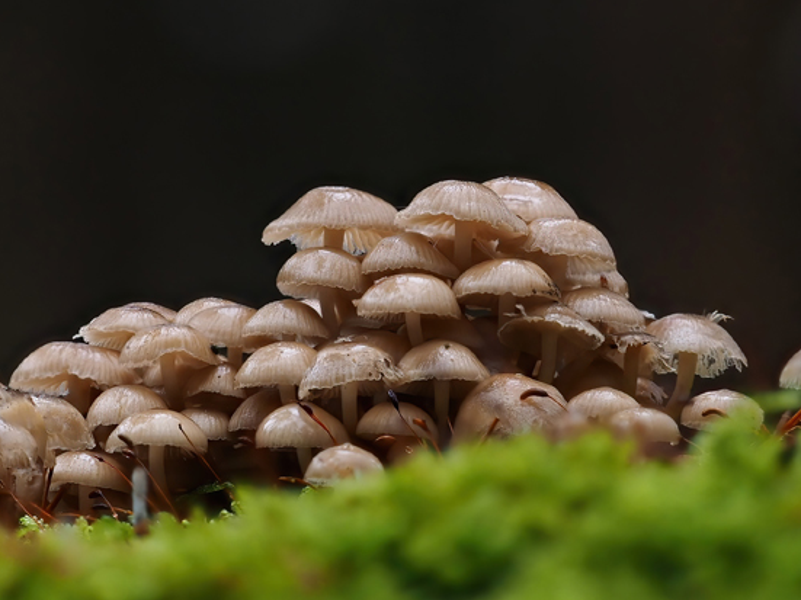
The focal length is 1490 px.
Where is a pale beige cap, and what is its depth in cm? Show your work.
Position in the image: (333, 217)
Opposite edges: (265, 228), (393, 214)
Apparent size = √((393 − 265)² + (228 − 214)²) = 129 px
Physical size ≈ 2.1 cm
Distance = focal length × physical size ÷ apparent size = 1490 × 2.1 ÷ 129 = 24.3 cm
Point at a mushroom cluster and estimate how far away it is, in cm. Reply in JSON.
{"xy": [246, 385], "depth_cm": 22.6}
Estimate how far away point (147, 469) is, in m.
0.232
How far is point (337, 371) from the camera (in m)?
0.215
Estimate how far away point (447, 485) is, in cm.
14.0
